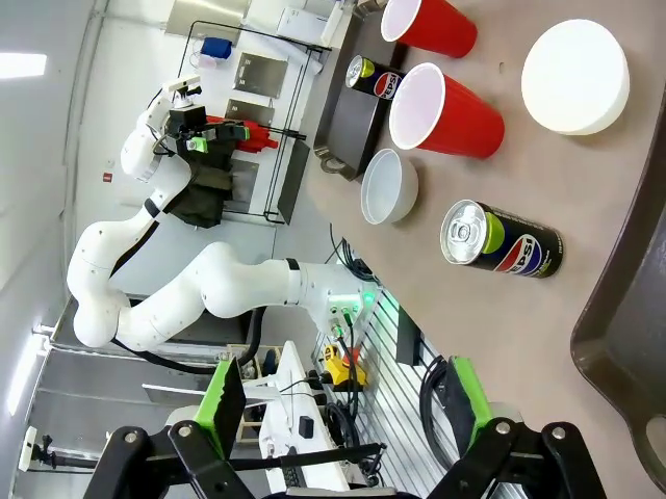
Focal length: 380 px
Along the camera's viewing axis, the surface at [309, 12] is 110 inches out.
The surface at [188, 427] has a depth from the camera of 4 inches.
The segment joining the surface at [188, 427] and the surface at [292, 233] has a length of 154 inches.
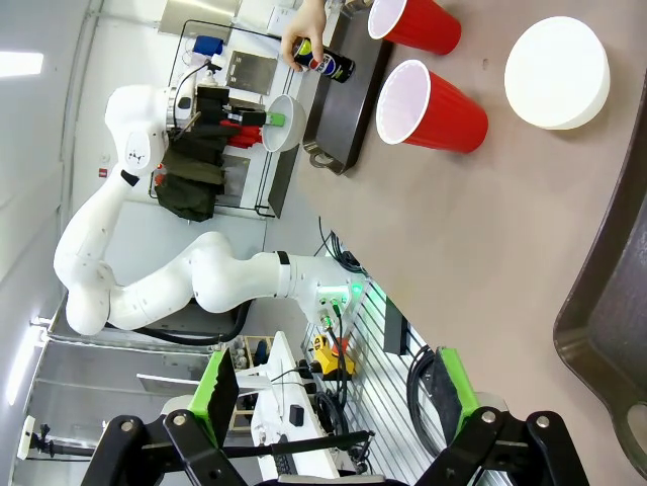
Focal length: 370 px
Along the camera's viewing axis, the surface at [57, 371] is 114 inches out.
The surface at [126, 71] has a depth from the camera of 123 inches.
The segment joining the surface at [598, 91] and the surface at [277, 347] has a length of 46 inches.
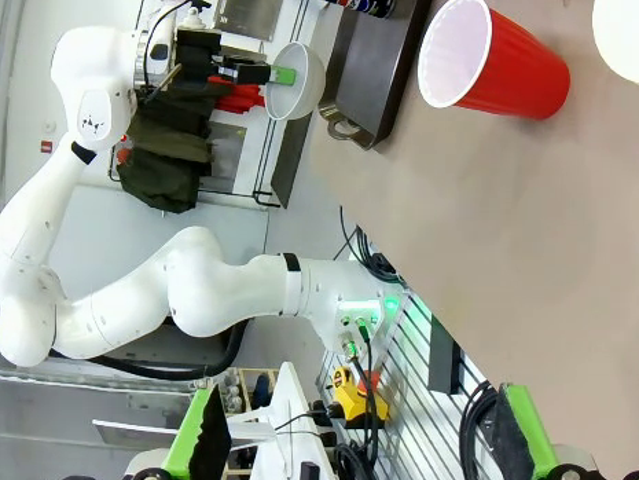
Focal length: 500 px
Along the camera's viewing axis, the surface at [96, 377] is 147 inches out.
The surface at [40, 454] has a depth from the camera of 117 inches.
The segment joining the surface at [165, 172] and the surface at [33, 435] has a length of 86 inches.
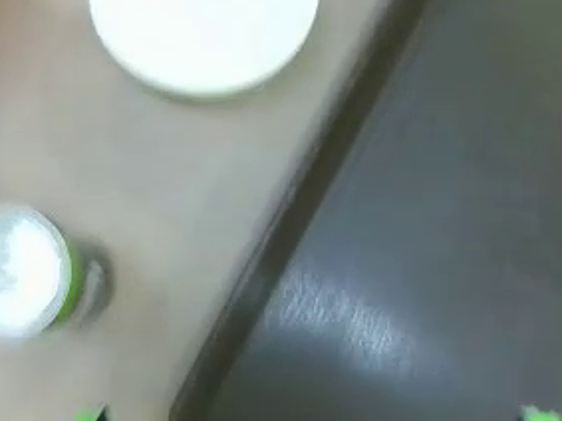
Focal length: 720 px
Along the camera's viewing axis, the surface at [189, 279] is 15 inches out.
The surface at [191, 296] has a depth from the camera of 15 inches.
The segment joining the surface at [366, 394] and the surface at [132, 298] has a length of 5 inches.
